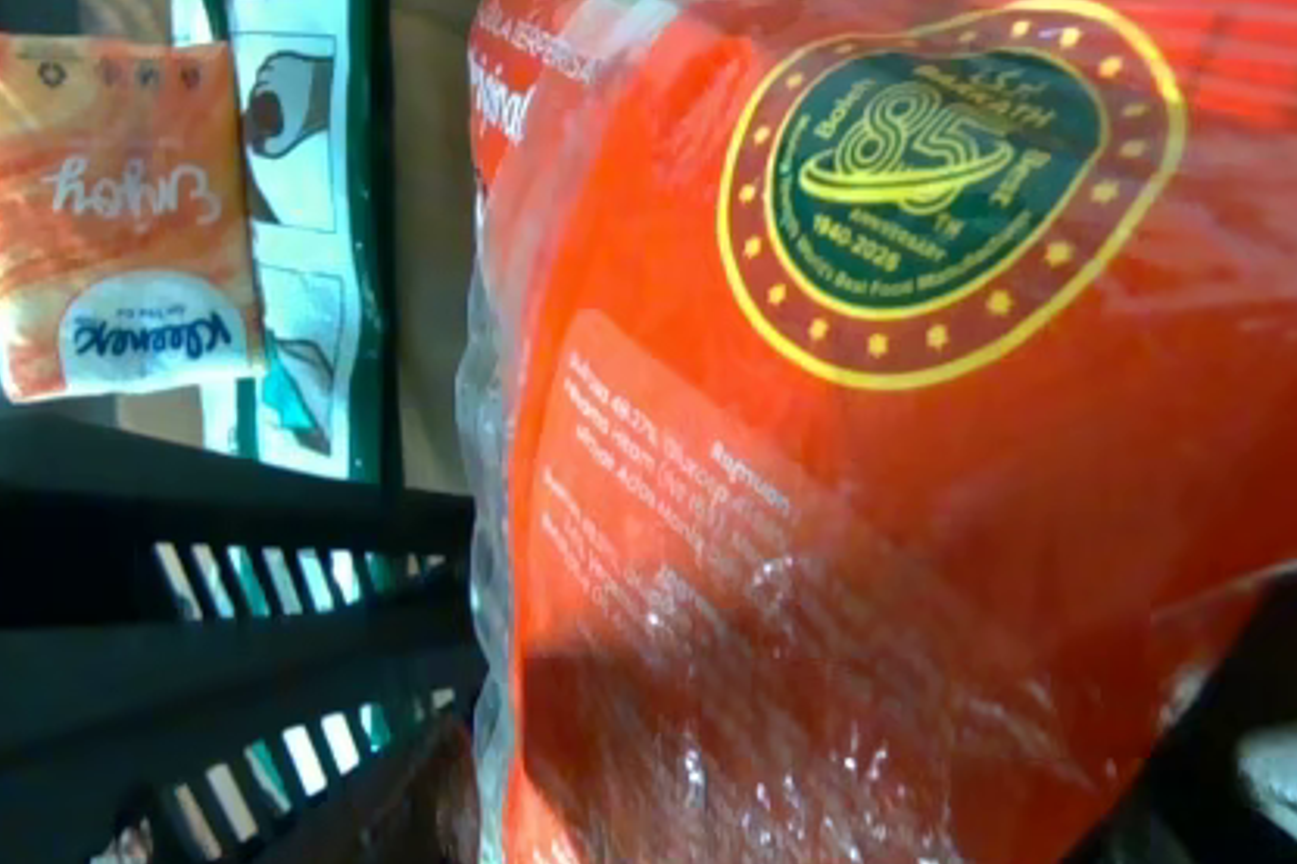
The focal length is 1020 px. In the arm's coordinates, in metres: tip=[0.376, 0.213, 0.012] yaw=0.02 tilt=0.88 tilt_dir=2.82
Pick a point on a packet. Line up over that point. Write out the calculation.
Packet: pixel (98, 120)
Going straight down, the gripper lands at: (740, 787)
Error right in the picture ≈ -0.180 m
Error up in the picture ≈ 0.075 m
Picture right, in the arm's axes = (cos(yaw), sin(yaw)) = (cos(0.02), sin(0.02)) = (1.000, 0.020)
Picture up, in the arm's axes = (-sin(yaw), cos(yaw)) = (-0.020, 1.000)
Move = error right · picture right + error up · picture up = -0.180 · (1.000, 0.020) + 0.075 · (-0.020, 1.000) = (-0.181, 0.071) m
Target = tip + move = (0.376, 0.213) + (-0.181, 0.071) = (0.195, 0.284) m
Length of the move = √((-0.181)² + 0.071²) = 0.194 m
Already lined up (within 0.02 m)? 0.194 ≥ 0.02, so no
